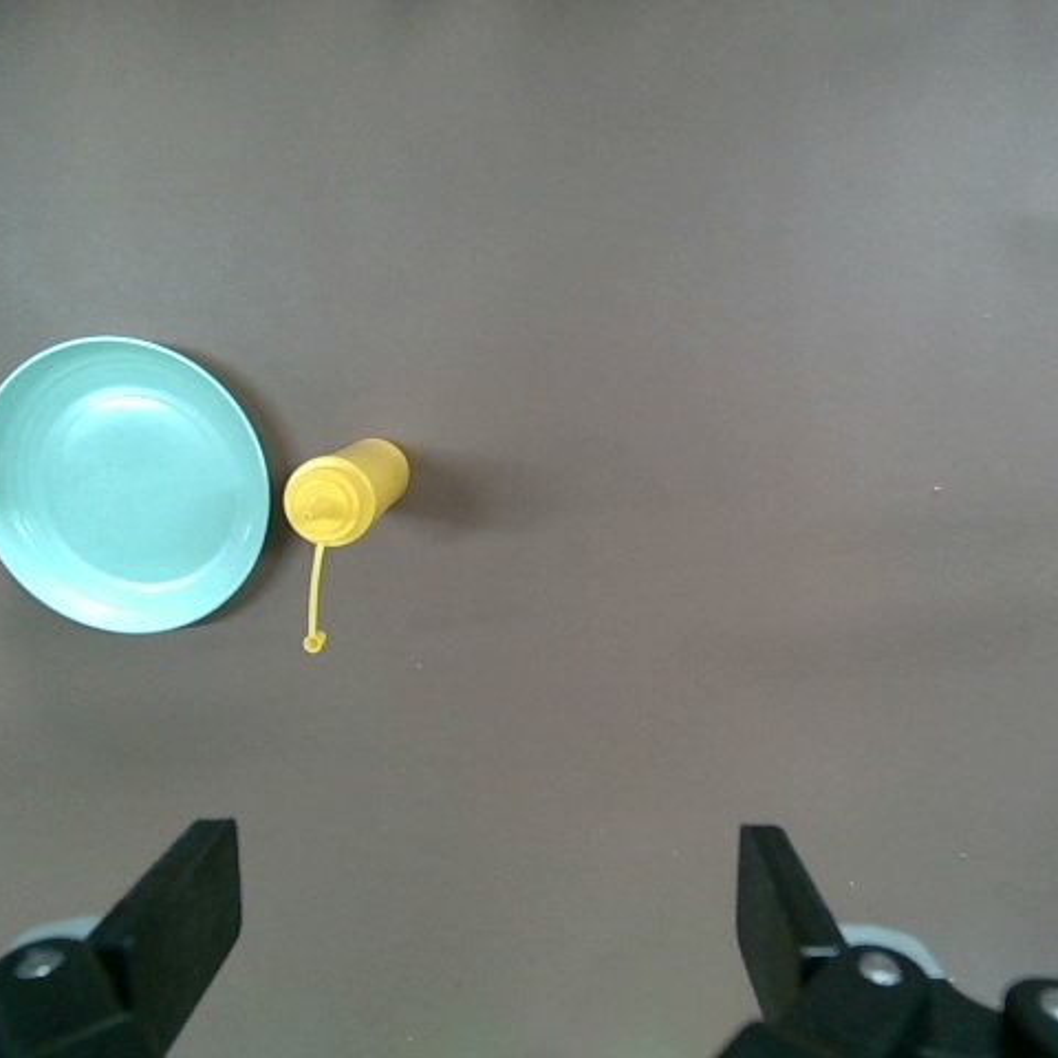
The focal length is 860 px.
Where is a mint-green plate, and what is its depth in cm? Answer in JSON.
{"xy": [122, 497], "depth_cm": 58.5}
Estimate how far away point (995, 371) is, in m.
0.567
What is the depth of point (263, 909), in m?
0.653
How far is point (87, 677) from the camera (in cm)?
61.8
